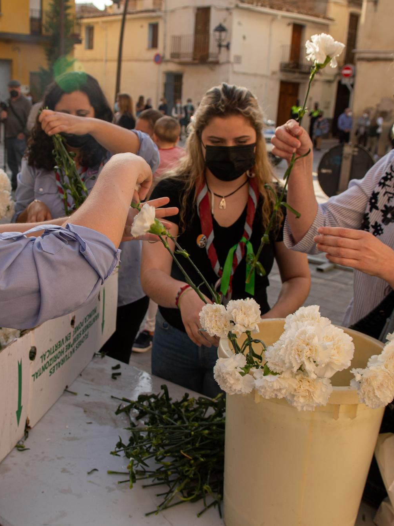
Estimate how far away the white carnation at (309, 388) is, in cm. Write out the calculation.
Edge pixels: (293, 376), (332, 389)
Actual span ≈ 7.4 cm
Span in pixels = √((332 − 293)² + (389 − 376)²) = 41 px
Focal length ≈ 560 px
Depth = focal length × actual span / span in pixels = 560 × 7.4 / 41 = 101.1 cm
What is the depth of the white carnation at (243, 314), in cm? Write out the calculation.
Edge pixels: (238, 299), (238, 335)
Actual span ≈ 7.2 cm
Span in pixels = 335 − 299 = 36 px
Depth = focal length × actual span / span in pixels = 560 × 7.2 / 36 = 112.0 cm
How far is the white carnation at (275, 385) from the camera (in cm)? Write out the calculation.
Edge pixels: (255, 387), (296, 384)
Actual span ≈ 7.6 cm
Span in pixels = √((296 − 255)² + (387 − 384)²) = 41 px
Depth = focal length × actual span / span in pixels = 560 × 7.6 / 41 = 103.8 cm
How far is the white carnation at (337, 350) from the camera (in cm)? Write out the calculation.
Edge pixels: (330, 323), (330, 377)
Actual span ≈ 9.5 cm
Span in pixels = 377 − 323 = 54 px
Depth = focal length × actual span / span in pixels = 560 × 9.5 / 54 = 98.5 cm
